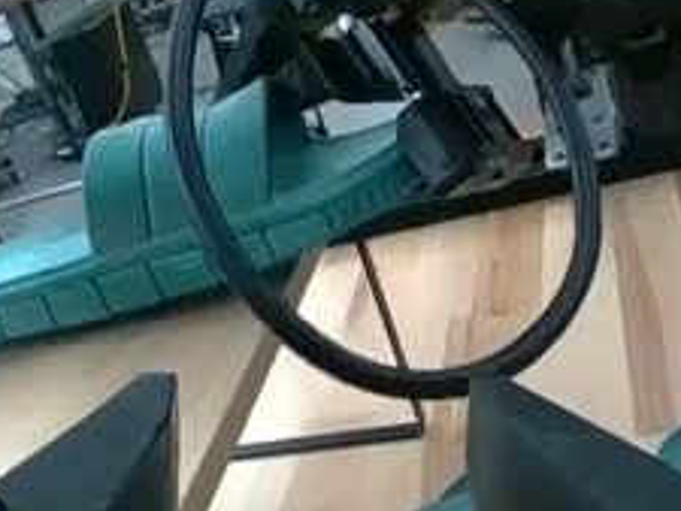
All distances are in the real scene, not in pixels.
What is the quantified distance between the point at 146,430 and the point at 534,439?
0.114 ft

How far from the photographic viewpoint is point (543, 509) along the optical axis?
87 millimetres

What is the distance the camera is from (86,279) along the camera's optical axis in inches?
16.13

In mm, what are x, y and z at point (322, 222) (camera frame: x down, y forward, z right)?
(-12, 363, -8)

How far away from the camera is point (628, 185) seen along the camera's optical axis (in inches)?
27.49

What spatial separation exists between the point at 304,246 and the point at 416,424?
198mm

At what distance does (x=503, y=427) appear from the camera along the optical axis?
9.5 centimetres

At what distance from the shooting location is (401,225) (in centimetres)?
76.1

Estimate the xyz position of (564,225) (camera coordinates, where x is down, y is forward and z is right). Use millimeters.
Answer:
(-20, 674, 147)

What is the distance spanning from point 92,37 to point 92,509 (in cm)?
434.5

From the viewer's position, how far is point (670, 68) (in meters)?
0.674

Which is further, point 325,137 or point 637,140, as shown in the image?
point 637,140

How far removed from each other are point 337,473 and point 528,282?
186 mm

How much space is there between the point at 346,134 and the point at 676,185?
36.0 centimetres

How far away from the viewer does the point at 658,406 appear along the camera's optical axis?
0.489 metres

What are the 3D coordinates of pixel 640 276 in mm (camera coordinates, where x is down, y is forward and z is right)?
(12, 596, 173)

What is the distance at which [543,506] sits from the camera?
0.286ft

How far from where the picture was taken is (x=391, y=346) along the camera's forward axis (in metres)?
0.606

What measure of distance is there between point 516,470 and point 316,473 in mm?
446
